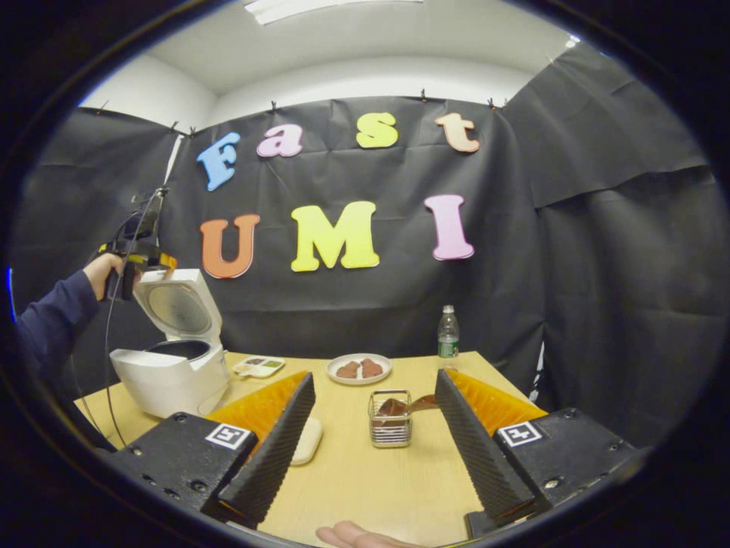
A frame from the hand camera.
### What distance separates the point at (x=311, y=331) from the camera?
92.7 cm

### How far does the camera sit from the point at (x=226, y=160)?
94.1 cm

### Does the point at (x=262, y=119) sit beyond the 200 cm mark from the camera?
Nope

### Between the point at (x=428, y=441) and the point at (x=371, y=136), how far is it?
122.1 cm

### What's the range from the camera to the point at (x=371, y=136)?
94.6 cm

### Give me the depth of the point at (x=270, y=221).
95.9 cm

